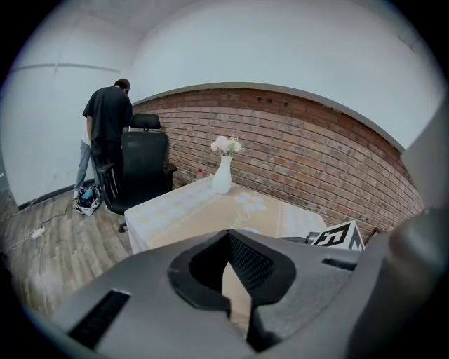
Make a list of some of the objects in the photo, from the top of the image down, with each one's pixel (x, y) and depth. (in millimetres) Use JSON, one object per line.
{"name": "white flower bouquet", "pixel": [226, 146], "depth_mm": 465}
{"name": "black office chair", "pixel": [146, 176], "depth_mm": 1004}
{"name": "white vase", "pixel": [222, 180], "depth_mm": 539}

